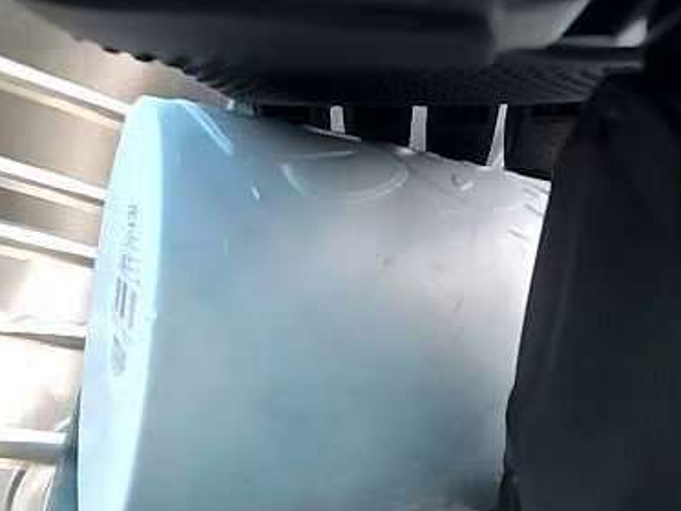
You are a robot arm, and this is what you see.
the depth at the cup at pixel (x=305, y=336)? About 0.074 m.
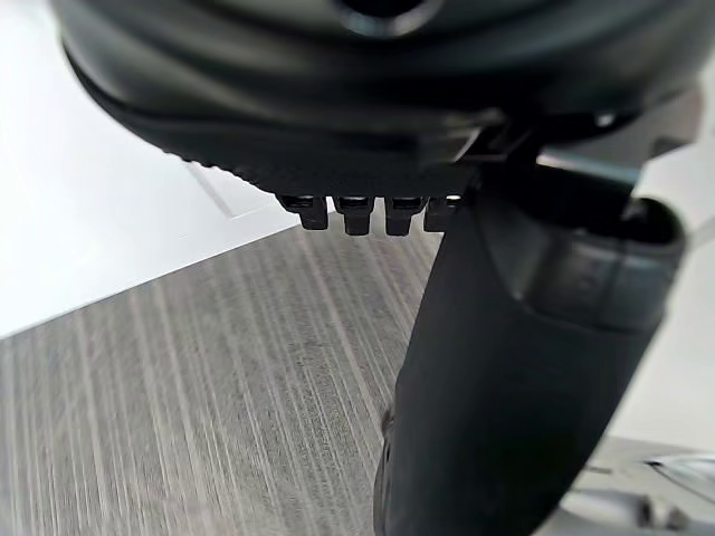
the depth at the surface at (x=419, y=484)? About 0.066 m.
